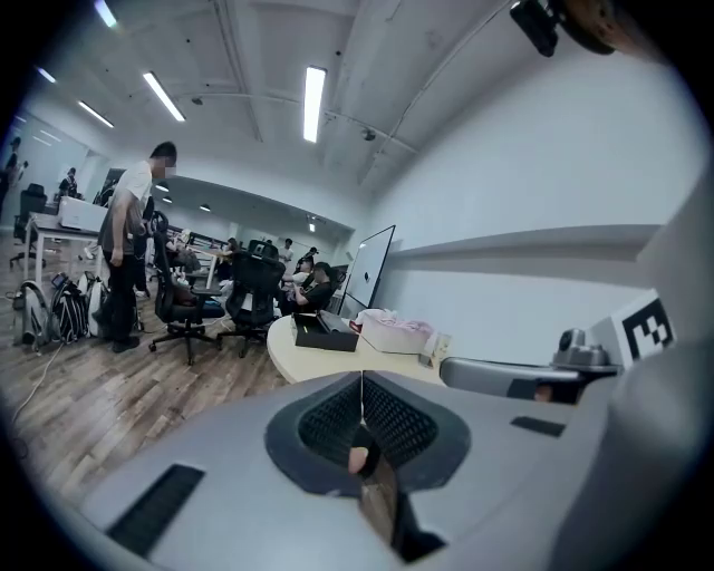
Q1. Range to point (315, 346)?
A1. 613 millimetres

Q2. Range to point (380, 173)?
A2. 2708 millimetres

Q3. Range to point (353, 143)?
A3. 2319 millimetres

Q4. Range to point (213, 193)?
A4. 3873 millimetres

Q5. Range to point (264, 387)?
A5. 1144 millimetres

